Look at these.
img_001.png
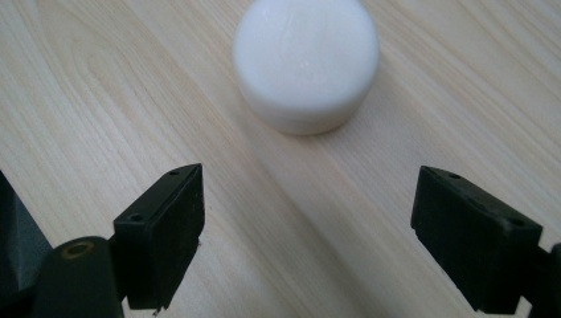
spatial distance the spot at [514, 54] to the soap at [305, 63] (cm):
12.8
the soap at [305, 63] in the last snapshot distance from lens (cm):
11.7
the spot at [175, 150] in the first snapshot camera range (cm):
14.9
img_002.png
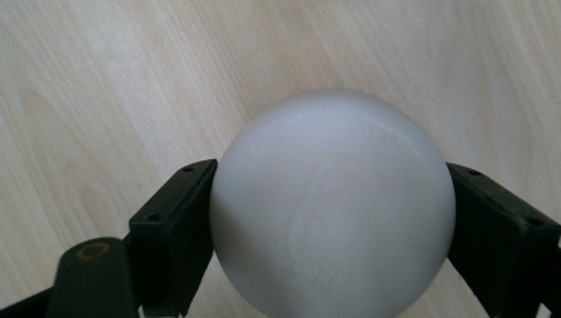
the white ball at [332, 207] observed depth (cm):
7.1
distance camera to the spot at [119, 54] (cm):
14.6
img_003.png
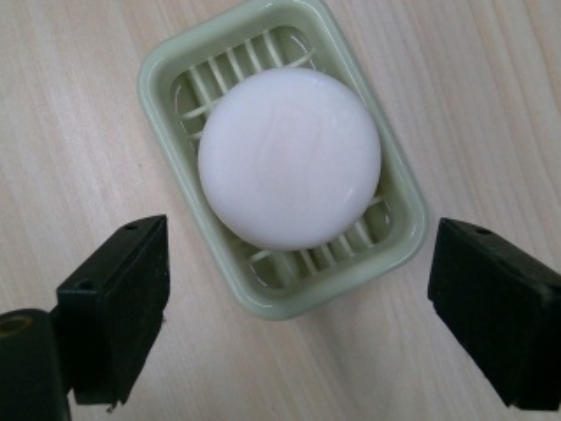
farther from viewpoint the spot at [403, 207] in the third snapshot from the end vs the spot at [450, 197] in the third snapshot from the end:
spot at [403, 207] in the third snapshot from the end
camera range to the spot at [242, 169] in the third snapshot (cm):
13.0
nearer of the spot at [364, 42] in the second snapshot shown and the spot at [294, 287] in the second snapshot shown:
spot at [294, 287] in the second snapshot shown
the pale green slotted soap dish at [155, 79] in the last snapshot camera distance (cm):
15.0
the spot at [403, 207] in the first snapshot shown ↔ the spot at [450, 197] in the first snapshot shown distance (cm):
7.5
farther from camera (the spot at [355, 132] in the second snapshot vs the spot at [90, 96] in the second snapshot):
spot at [90, 96] in the second snapshot
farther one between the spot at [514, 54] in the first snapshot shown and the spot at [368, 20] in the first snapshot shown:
spot at [514, 54] in the first snapshot shown
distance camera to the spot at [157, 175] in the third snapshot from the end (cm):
14.7
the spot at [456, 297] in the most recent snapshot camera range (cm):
8.4
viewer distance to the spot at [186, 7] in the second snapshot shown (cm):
14.3
